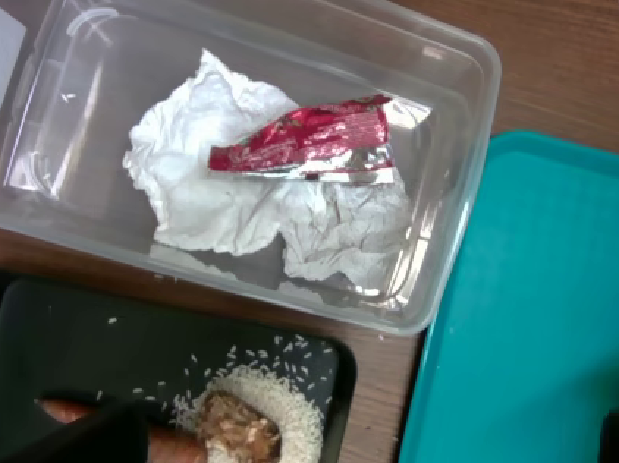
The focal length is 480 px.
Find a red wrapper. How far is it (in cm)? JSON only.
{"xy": [323, 144], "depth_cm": 32.5}
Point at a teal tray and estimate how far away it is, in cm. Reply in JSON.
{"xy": [613, 306], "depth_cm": 40.5}
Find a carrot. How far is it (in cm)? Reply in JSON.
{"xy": [176, 450], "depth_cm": 33.9}
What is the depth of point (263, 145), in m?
0.315
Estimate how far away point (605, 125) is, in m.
0.410
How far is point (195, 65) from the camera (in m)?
0.359
